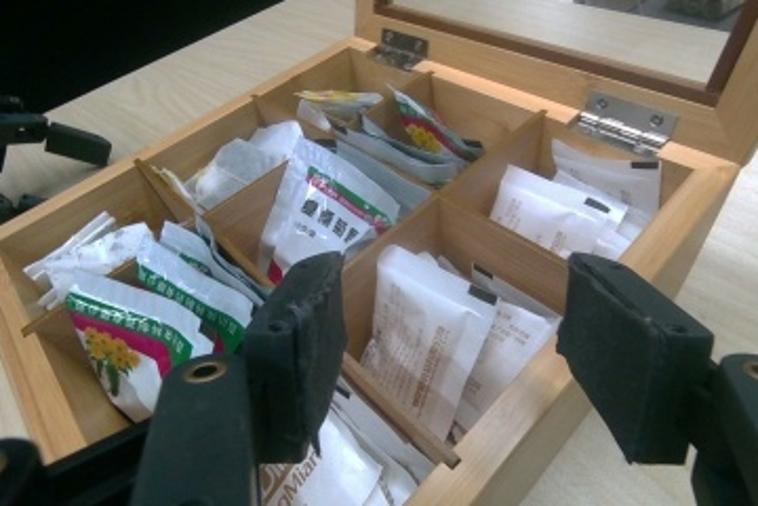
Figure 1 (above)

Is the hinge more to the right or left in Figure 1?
right
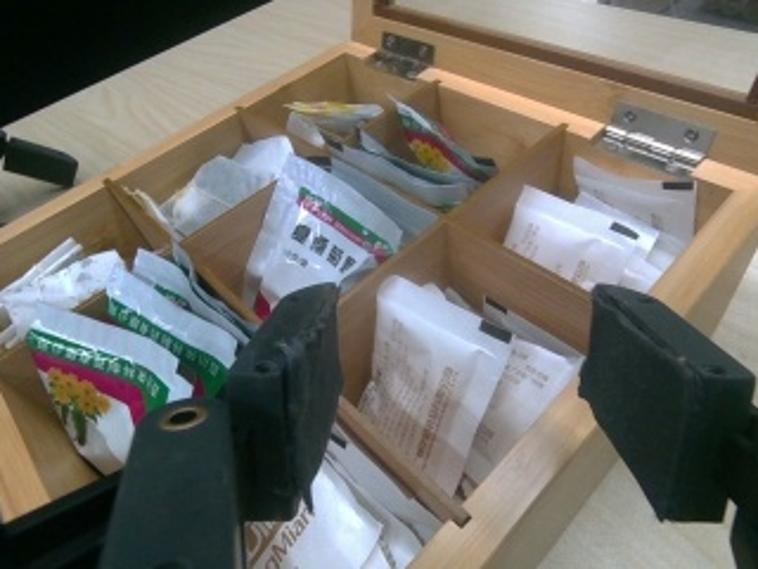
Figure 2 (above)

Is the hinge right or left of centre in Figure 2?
right
